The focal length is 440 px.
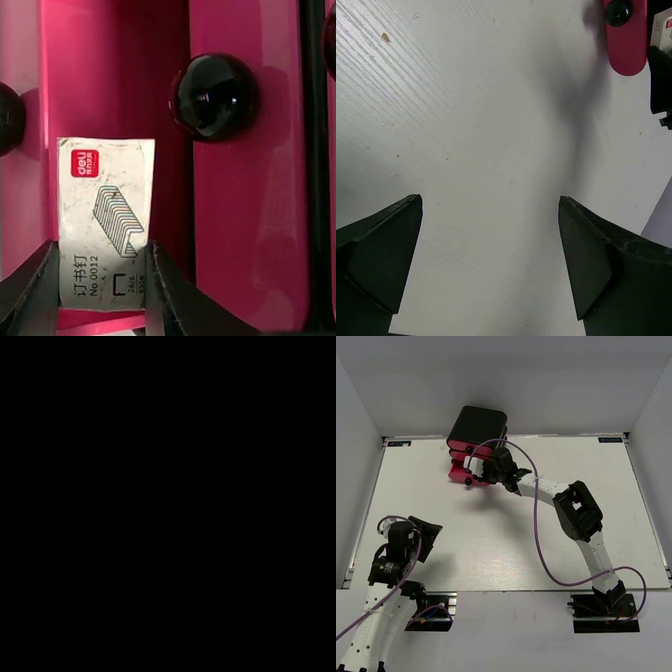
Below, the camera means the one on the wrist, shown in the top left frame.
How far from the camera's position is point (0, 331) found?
6.9cm

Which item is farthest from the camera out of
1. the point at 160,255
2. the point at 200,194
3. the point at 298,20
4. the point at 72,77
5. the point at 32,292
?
the point at 72,77

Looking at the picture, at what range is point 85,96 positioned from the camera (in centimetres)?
22.0

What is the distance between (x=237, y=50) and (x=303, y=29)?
0.026 m

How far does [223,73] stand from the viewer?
0.485 ft

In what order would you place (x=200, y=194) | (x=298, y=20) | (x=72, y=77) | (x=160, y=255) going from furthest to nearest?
(x=72, y=77) → (x=200, y=194) → (x=298, y=20) → (x=160, y=255)

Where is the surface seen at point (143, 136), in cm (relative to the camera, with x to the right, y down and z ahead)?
(-1.4, -1.6, 23.6)

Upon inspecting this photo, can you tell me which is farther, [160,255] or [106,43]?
[106,43]

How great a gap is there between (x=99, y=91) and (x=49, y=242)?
113 millimetres

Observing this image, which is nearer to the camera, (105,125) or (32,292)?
(32,292)

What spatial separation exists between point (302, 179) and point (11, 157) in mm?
108

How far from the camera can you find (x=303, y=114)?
140mm

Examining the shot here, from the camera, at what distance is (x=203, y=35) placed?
0.182m

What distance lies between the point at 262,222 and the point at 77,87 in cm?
11.9

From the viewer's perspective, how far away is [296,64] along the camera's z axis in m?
0.142

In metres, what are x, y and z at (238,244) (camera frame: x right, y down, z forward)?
(0.024, 0.027, 0.155)

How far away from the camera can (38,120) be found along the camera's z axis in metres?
0.151

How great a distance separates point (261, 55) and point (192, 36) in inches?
1.72

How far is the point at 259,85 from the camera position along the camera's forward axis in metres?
0.154

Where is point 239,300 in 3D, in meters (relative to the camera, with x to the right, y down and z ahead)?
(0.025, 0.047, 0.154)

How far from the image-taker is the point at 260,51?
156mm

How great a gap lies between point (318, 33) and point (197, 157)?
62 millimetres

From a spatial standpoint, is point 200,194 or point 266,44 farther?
point 200,194
